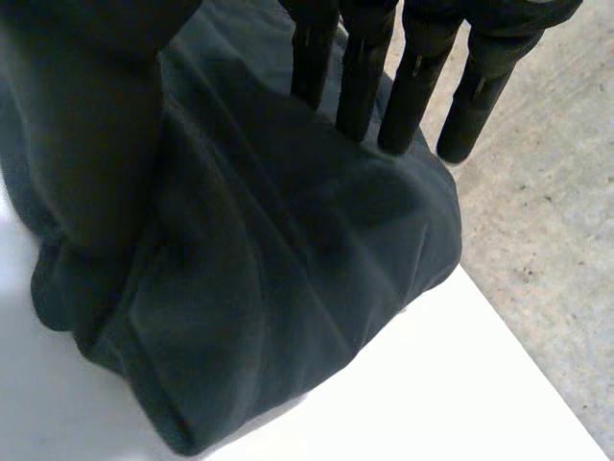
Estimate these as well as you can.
- Looking at this photo, what's the depth of the point at 557,274? Answer in cm. Roughly is fine.
= 56
- Tell me how far into the scene the point at 583,272 sits, measured from the camera. Answer in cm. Roughly is fine.
= 54
- Along the viewing direction, how far away is the point at 608,125? Answer in cm. Roughly is fine.
= 54
- Depth to the point at 552,239, please. Answer in cm. Roughly is fine.
= 57
- Report the depth value at the point at 586,144. Answer in cm. Roughly is fine.
= 55
- Guess how far the point at 573,289 is from the lens. Answer in cm. Roughly is fine.
= 55
